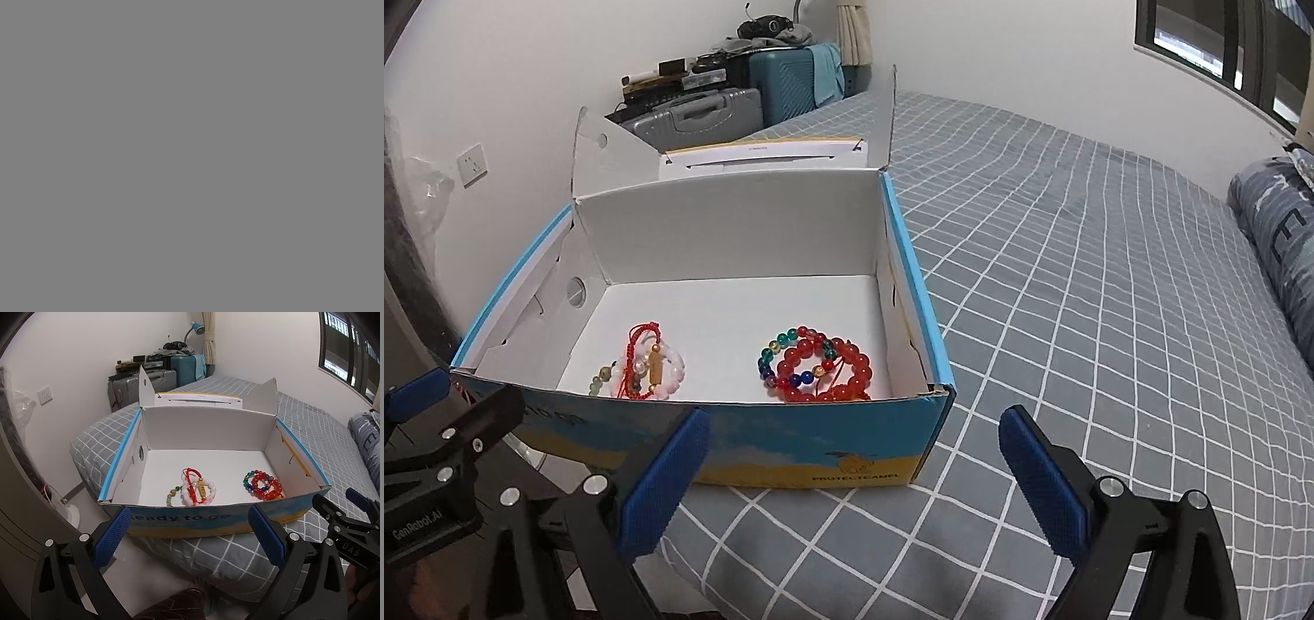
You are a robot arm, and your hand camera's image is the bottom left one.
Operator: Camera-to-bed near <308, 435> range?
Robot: 56.3 cm
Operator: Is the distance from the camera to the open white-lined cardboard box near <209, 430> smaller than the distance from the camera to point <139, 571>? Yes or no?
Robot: Yes
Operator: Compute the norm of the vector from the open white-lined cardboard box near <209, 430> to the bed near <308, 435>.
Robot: 62.8 cm
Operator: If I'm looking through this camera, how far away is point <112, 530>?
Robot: 7.7 cm
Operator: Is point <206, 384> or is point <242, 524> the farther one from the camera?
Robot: Point <206, 384>
